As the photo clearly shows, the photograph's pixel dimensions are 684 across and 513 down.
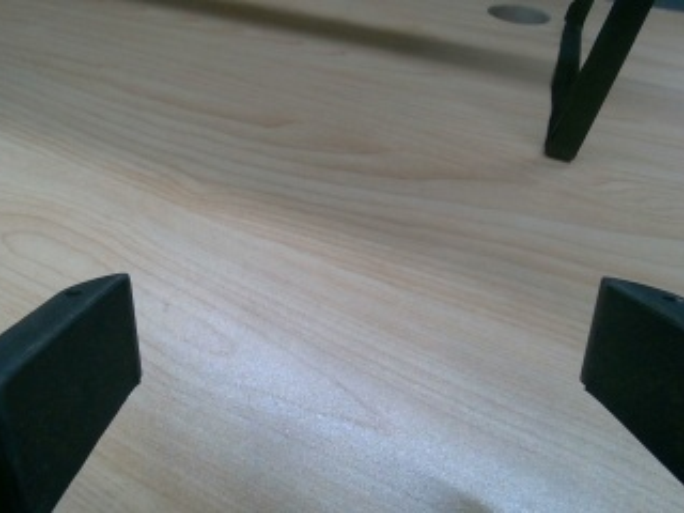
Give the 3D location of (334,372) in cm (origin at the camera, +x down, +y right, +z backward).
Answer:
(4.2, -0.3, -16.9)

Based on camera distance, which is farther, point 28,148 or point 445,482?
point 28,148

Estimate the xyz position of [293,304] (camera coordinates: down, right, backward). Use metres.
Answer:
(0.020, -0.020, -0.190)

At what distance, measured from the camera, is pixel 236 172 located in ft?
0.844

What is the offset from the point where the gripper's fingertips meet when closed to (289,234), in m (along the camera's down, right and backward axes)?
(-0.017, -0.028, -0.110)

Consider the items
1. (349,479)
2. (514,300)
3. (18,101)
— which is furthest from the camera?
(18,101)

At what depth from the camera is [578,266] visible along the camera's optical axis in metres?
0.230

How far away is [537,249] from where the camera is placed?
237 mm

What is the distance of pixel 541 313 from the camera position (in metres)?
0.203

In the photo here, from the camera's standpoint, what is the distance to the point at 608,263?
23.5 centimetres

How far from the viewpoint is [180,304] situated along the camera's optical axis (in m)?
0.183

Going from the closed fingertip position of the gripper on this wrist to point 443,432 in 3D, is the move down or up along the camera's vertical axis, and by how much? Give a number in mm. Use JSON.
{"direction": "down", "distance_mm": 53}

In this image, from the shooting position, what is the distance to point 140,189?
0.236 m

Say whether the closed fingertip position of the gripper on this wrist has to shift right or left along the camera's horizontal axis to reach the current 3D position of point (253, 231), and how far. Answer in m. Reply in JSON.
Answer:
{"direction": "left", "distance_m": 0.045}

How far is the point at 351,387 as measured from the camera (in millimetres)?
165

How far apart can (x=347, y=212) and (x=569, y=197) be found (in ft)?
0.445

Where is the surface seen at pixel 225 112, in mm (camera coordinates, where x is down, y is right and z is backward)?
(-98, -79, -310)

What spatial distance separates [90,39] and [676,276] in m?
0.454

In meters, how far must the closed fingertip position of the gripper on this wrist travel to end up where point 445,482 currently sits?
0.078

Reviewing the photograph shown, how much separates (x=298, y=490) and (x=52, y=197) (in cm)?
18.4

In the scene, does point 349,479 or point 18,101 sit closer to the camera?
point 349,479

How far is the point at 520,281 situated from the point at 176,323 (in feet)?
0.498

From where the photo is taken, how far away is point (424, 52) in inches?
17.63

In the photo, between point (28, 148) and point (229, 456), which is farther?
point (28, 148)

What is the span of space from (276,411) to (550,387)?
0.330 feet

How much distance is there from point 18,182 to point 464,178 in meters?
0.243

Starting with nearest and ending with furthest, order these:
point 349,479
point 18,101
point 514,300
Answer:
point 349,479
point 514,300
point 18,101
